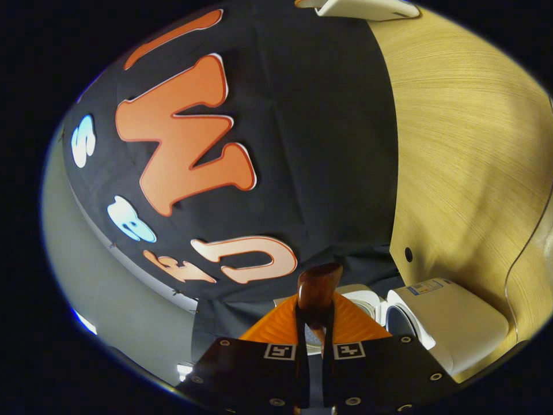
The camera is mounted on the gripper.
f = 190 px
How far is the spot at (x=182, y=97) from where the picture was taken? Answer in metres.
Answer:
0.272 m.
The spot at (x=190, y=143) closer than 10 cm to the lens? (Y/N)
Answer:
N.
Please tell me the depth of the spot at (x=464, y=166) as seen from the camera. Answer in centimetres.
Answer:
20.1 cm.
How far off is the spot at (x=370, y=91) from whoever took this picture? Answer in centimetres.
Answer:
28.0 cm.
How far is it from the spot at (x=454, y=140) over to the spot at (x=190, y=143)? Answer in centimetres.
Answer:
52.1 cm.
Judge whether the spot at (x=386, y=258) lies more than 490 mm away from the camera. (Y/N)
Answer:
Y.
